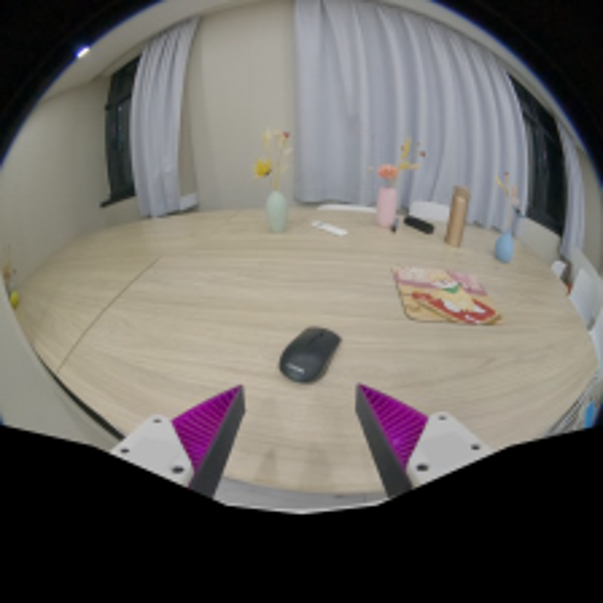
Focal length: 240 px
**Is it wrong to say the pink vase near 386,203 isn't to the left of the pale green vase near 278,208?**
no

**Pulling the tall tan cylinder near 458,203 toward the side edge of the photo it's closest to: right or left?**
right

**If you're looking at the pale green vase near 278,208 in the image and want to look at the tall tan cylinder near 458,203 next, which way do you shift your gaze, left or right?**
right

